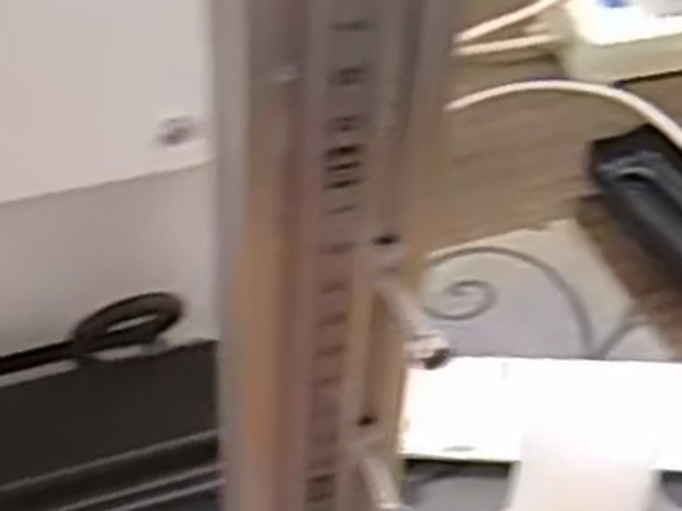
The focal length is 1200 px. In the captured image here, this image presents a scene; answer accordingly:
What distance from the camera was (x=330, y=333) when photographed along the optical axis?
0.246 m

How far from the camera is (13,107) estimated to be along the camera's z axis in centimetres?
29.2

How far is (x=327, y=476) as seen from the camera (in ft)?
0.924

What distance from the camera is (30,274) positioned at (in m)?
0.408

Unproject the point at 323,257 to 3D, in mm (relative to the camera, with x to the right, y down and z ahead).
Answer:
(-3, 0, 229)

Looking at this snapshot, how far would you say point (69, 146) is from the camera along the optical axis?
30.4 cm

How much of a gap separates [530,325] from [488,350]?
24 mm

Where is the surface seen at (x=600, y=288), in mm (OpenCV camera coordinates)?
(125, 16, 574)

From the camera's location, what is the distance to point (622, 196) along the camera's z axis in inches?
23.84

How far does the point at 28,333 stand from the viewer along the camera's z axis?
415mm

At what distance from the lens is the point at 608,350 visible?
55.5 cm

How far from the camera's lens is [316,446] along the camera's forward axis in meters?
0.273

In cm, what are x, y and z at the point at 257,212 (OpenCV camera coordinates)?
(-1.5, -0.8, 22.2)
